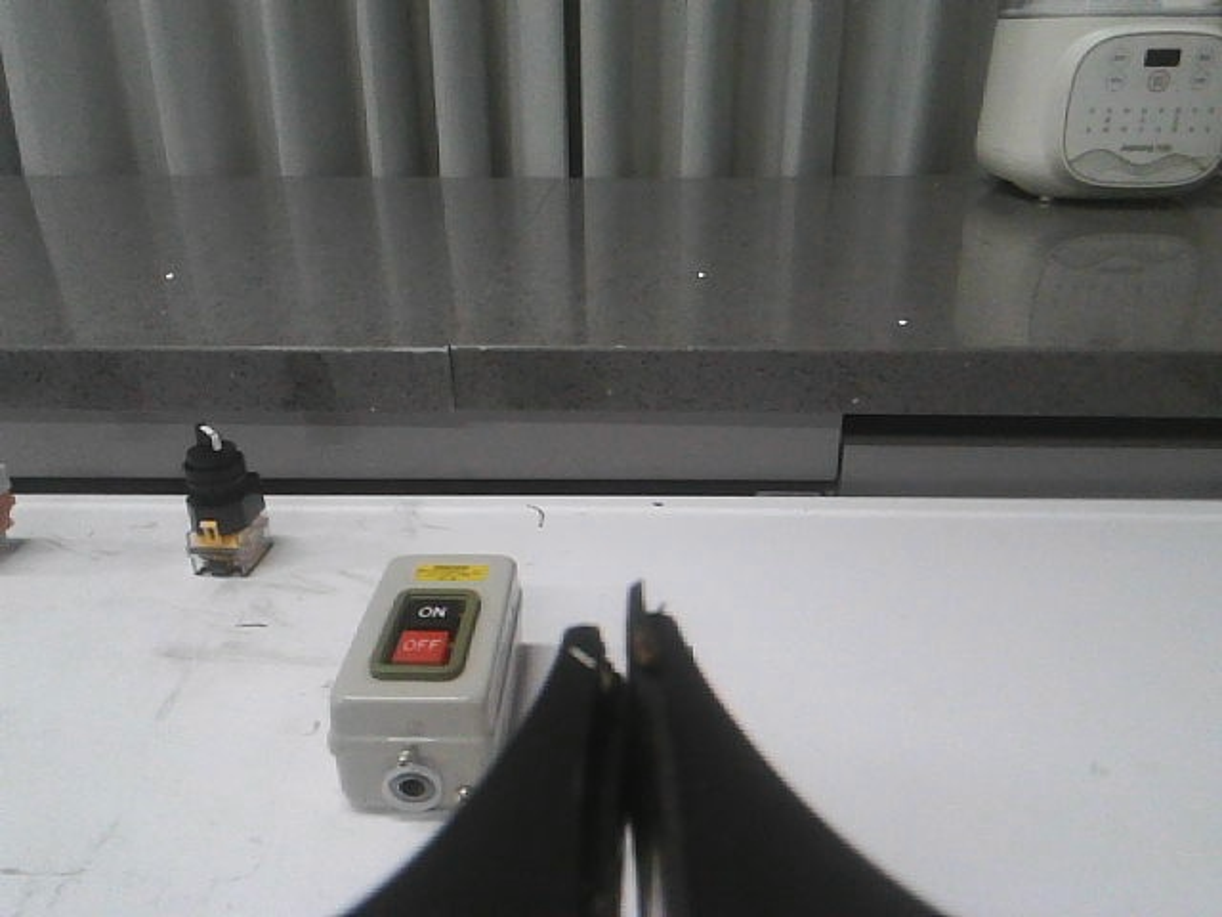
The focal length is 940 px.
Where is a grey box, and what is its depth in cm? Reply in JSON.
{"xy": [424, 677], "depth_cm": 32.8}
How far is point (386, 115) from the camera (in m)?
1.085
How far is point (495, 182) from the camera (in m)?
1.064
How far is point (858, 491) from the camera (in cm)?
56.6
